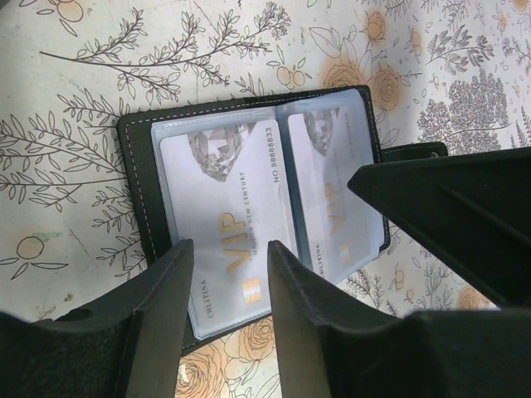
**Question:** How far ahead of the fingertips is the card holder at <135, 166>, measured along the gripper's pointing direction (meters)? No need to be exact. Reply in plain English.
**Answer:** The forward offset of the card holder at <135, 166> from the gripper's fingertips along the approach axis is 0.02m.

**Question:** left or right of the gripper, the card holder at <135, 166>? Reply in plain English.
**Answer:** From the hand's current position, the card holder at <135, 166> is to the left.

